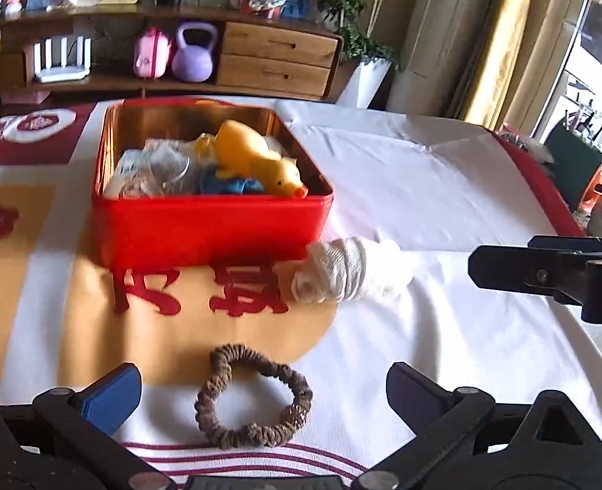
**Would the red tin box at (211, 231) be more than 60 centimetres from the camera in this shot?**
Nope

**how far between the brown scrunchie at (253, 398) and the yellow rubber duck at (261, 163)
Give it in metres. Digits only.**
0.170

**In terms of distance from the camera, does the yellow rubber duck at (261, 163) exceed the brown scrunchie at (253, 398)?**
Yep

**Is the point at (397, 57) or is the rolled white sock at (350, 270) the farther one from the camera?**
point at (397, 57)

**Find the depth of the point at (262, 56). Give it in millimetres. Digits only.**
1526

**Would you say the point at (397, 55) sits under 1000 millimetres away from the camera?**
Nope

